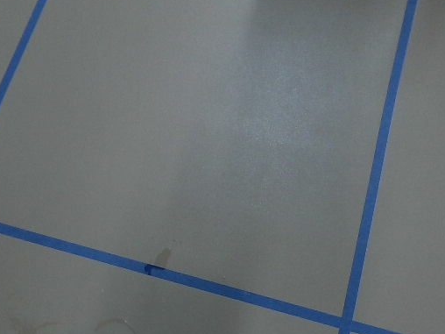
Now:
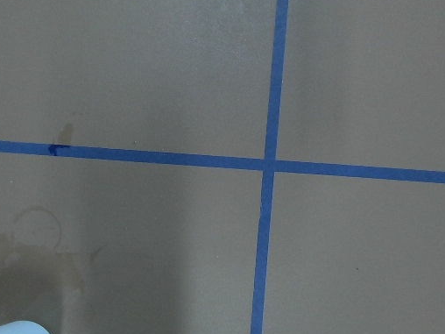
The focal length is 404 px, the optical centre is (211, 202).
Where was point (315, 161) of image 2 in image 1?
[390, 329]
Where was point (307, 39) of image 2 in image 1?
[393, 216]
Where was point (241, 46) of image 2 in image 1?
[333, 211]
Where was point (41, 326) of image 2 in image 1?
out of view
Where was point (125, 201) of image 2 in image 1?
[204, 331]
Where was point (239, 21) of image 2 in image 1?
[335, 189]
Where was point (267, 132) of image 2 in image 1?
[348, 293]
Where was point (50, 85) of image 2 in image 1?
[158, 211]
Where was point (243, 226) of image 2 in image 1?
out of view
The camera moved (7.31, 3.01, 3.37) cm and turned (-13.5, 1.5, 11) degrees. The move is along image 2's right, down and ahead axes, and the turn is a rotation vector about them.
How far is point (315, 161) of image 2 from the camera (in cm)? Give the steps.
Same point in image 1: (390, 329)
Lens distortion: small
Corrected for the turn = (390, 329) rotated by (13.5, -1.5, -11) degrees = (383, 196)
Disparity in x = 383 - 315 = 68 px
Pixels from centre = 383 - 211 = 172 px
Depth = (focal length · move right - pixels from centre · move ahead) / disparity = (404 · 7.31 - 172 · 3.37) / 68 = (2953.24 - 579.64) / 68 = 2373.6 / 68 = 34.9 cm
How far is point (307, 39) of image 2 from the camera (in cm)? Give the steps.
Same point in image 1: (393, 216)
Lens distortion: small
Corrected for the turn = (393, 216) rotated by (13.5, -1.5, -11) degrees = (376, 86)
Disparity in x = 376 - 307 = 69 px
Pixels from centre = 376 - 211 = 165 px
Depth = (focal length · move right - pixels from centre · move ahead) / disparity = (404 · 7.31 - 165 · 3.37) / 69 = (2953.24 - 556.05) / 69 = 2397.19 / 69 = 34.7 cm
